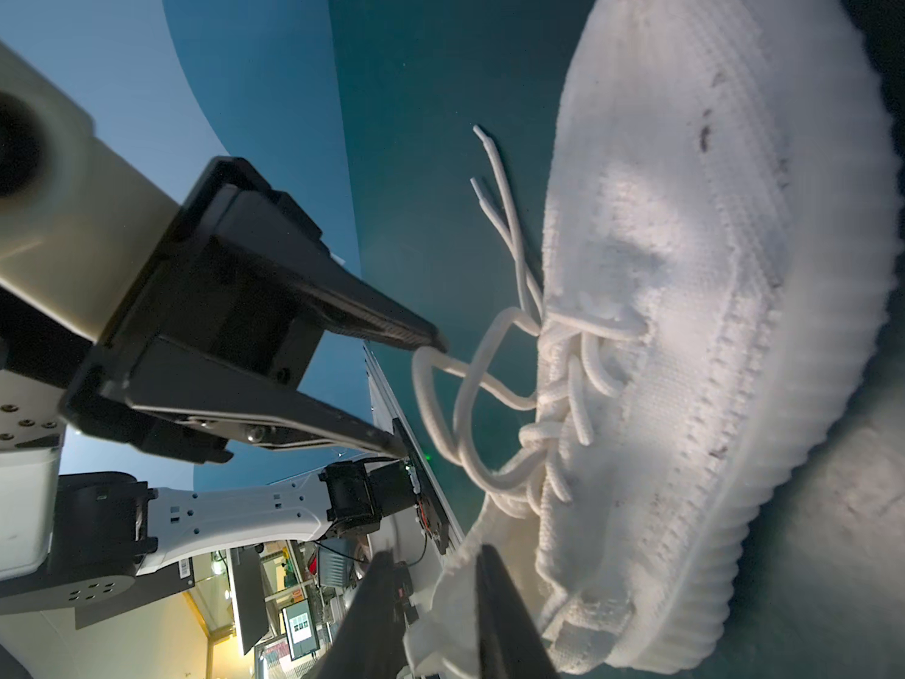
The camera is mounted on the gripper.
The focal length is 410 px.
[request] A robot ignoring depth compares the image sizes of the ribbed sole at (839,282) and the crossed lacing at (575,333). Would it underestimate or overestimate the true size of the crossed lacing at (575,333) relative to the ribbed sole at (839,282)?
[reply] Underestimate.
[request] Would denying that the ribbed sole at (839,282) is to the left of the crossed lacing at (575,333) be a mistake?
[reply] No.
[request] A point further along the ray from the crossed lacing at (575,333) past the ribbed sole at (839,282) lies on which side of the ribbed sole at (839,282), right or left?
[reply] Right.
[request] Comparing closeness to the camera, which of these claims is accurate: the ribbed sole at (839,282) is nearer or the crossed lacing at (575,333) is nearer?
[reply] The ribbed sole is nearer.
